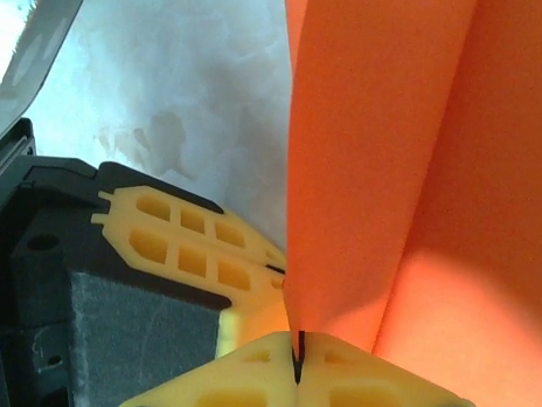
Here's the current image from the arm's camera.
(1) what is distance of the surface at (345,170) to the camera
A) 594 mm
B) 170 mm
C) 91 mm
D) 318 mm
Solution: C)
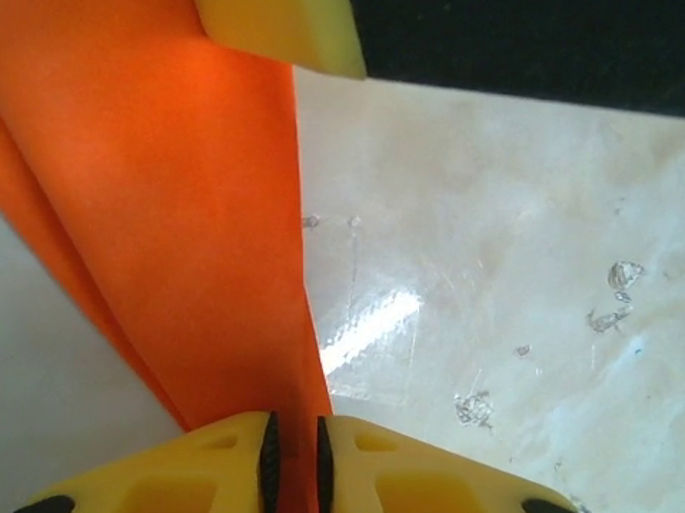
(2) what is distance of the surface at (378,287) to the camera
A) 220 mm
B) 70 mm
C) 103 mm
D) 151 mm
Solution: C)
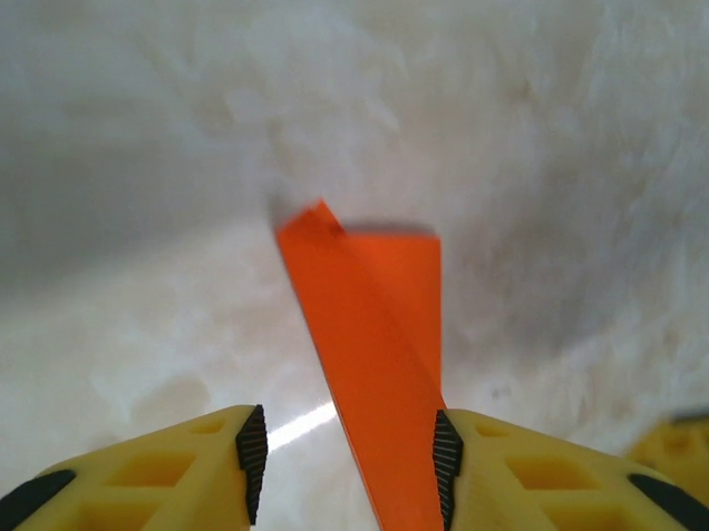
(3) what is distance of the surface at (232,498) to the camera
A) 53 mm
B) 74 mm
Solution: B)
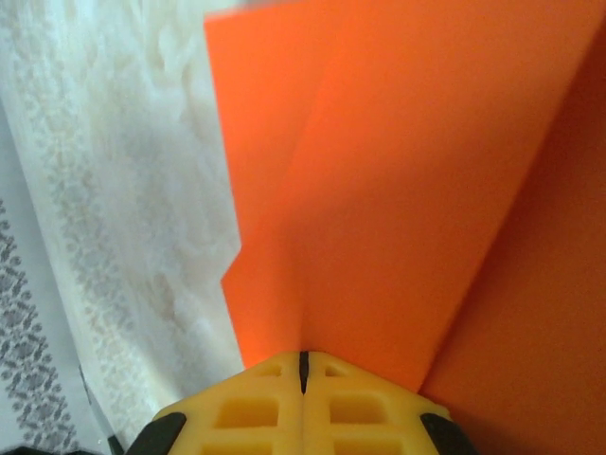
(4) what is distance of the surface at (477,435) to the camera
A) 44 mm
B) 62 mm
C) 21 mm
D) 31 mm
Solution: B)
